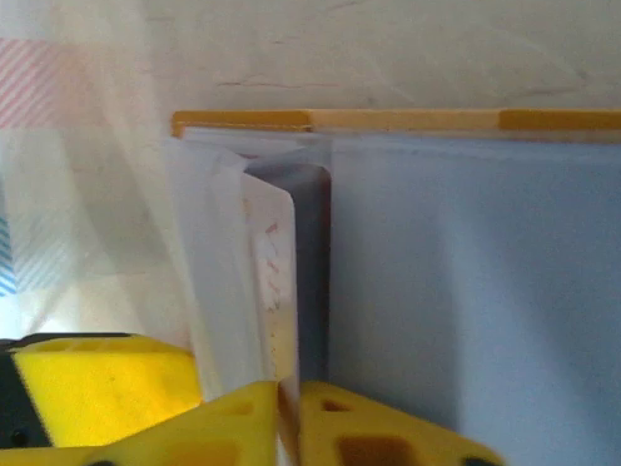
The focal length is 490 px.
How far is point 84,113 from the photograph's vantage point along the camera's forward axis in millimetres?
226

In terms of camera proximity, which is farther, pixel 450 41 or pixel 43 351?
pixel 43 351

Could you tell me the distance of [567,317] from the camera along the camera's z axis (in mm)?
67

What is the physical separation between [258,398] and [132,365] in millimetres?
90

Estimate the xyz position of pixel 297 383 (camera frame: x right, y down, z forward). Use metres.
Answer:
(-0.002, 0.027, 0.087)

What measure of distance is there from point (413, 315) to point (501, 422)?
0.069 ft

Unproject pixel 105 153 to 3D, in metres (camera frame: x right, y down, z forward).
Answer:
(-0.091, -0.035, 0.212)

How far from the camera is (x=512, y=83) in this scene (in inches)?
2.97

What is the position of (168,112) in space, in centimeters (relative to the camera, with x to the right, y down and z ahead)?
(-4.8, -4.0, 16.1)

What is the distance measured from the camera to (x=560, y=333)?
0.07 m

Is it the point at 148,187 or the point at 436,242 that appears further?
the point at 148,187

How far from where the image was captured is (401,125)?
0.296 feet

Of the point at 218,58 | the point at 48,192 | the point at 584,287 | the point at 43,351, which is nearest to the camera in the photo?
the point at 584,287

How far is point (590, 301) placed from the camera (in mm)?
65

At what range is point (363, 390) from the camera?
0.326 ft

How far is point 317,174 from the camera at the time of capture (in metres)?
0.10

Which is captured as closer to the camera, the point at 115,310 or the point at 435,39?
the point at 435,39

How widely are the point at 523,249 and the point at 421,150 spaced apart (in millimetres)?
24

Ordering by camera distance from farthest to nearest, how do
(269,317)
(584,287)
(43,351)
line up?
(43,351)
(269,317)
(584,287)

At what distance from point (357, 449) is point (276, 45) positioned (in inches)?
3.47

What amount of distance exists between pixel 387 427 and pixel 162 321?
5.30 inches

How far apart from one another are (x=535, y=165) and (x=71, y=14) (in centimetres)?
23.1

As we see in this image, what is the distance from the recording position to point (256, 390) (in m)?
0.09
